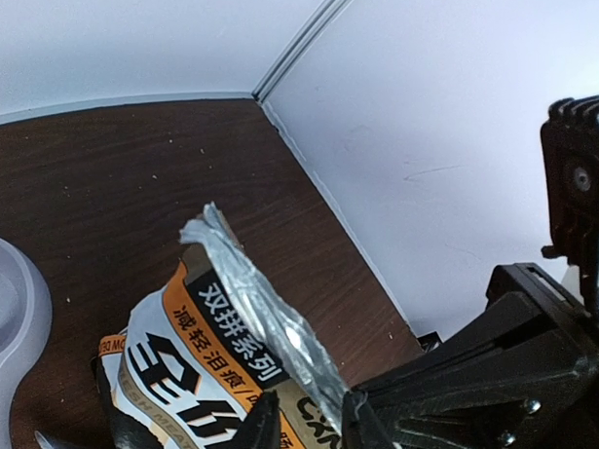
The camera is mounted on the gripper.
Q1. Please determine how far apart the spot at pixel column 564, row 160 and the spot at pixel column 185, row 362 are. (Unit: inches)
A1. 6.9 in

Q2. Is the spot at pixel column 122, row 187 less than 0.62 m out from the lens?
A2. yep

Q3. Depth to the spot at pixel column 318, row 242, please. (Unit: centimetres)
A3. 60.6 cm

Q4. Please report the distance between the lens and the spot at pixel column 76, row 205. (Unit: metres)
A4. 0.363 m

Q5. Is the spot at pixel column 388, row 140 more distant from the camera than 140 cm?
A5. nope

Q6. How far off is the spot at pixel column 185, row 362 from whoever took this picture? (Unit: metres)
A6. 0.145 m

